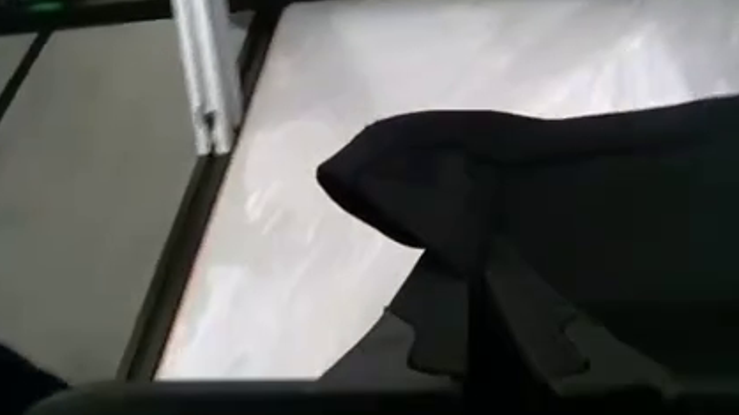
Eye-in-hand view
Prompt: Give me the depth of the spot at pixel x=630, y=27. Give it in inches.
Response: 11 in

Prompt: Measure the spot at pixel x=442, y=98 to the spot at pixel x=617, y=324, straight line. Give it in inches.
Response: 6 in

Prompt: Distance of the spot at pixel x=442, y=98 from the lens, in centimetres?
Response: 28 cm

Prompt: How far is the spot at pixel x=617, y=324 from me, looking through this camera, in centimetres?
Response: 19 cm

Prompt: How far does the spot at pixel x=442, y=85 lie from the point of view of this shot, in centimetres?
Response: 29 cm

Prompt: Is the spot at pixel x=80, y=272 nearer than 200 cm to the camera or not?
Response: yep

